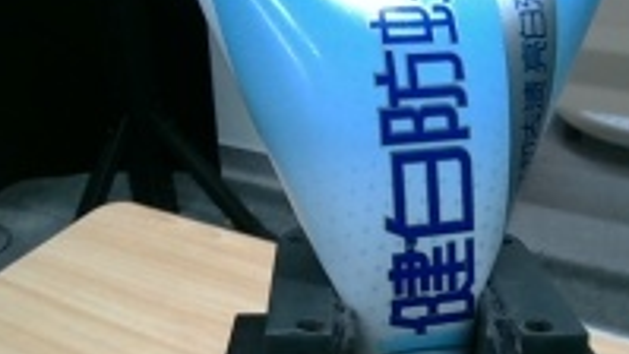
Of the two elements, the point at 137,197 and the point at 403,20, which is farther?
the point at 137,197

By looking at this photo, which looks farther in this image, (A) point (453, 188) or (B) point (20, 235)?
(B) point (20, 235)

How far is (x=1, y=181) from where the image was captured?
5.478 ft

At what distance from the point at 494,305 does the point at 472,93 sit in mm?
25

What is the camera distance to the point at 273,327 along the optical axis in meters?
0.076

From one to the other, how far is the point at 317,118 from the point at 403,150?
1.0cm

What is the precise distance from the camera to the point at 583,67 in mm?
1425

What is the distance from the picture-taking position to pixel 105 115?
178.3 centimetres

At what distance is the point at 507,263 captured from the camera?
8.9 cm

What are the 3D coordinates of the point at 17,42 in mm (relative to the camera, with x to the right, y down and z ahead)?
(-664, -299, 1588)

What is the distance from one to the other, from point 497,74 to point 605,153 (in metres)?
2.063

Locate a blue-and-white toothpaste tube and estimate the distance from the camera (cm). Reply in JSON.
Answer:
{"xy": [409, 140], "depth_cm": 7.9}

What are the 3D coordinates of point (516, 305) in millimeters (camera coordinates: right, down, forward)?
(24, 15, 79)

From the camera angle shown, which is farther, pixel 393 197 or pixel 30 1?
pixel 30 1

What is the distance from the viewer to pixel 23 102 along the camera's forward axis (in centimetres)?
165.3

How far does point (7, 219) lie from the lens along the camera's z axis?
175.2cm

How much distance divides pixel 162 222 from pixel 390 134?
54.7cm

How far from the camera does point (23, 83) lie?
5.371 ft
